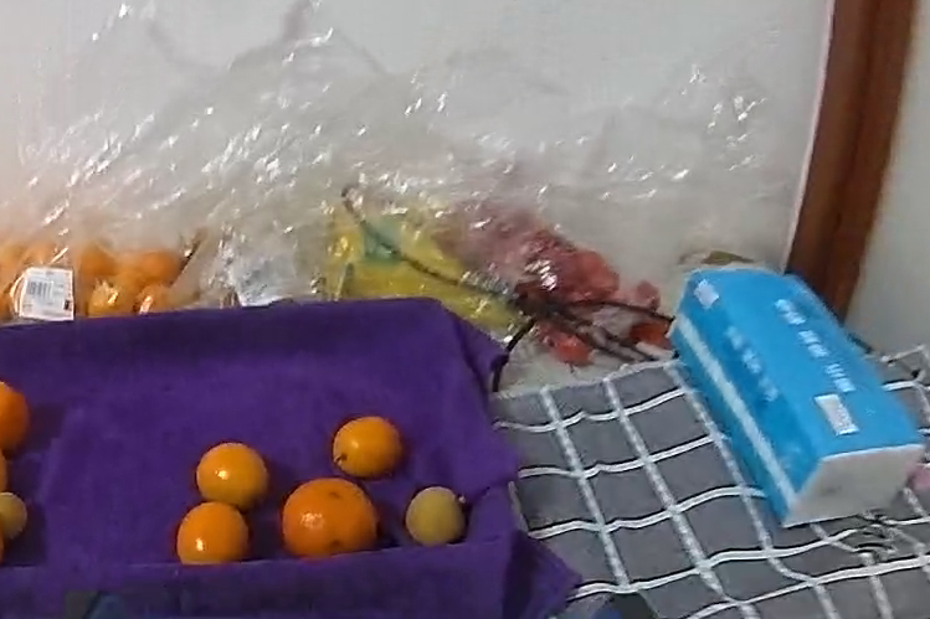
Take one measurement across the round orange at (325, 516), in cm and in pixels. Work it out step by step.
True size ~ 4.2 cm
Opposite edges: (281, 522), (373, 510)
Size in pixels = sqrt((373 - 281)**2 + (522 - 510)**2) = 93 px
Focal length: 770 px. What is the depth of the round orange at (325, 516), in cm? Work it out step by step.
Distance = focal length * true size / size in pixels = 770 * 4.2 / 93 = 34.8 cm
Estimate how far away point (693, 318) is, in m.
0.429
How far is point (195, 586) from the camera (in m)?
0.311
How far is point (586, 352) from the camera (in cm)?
47.4
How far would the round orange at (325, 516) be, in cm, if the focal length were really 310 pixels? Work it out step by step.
Distance = focal length * true size / size in pixels = 310 * 4.2 / 93 = 14.0 cm
